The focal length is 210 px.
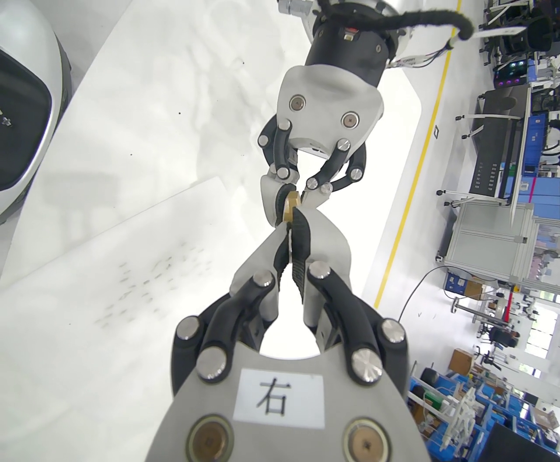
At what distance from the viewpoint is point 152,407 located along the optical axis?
0.890ft

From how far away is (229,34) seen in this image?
26.7cm

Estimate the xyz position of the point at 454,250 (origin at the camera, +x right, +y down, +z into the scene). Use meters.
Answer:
(2.211, 0.374, 2.643)

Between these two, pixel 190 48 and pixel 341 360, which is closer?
pixel 341 360

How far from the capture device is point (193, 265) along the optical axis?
28.2cm

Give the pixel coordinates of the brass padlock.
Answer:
[288, 207]

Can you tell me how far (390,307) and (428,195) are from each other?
132.4cm

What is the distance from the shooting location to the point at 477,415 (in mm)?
3236

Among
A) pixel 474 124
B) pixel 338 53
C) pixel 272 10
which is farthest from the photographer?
pixel 474 124

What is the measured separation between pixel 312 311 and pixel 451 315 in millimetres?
4914

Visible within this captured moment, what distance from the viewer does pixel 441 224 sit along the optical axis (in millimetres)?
2680

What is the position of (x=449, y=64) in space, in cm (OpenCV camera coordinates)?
(195.8, -187.2, 230.9)

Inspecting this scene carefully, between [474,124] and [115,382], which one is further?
[474,124]

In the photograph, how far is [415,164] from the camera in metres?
2.08

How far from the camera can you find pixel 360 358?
0.200 feet

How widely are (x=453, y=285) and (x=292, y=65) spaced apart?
3.91 m

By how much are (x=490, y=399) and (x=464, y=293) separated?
114.76 inches

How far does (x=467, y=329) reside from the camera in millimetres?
4581
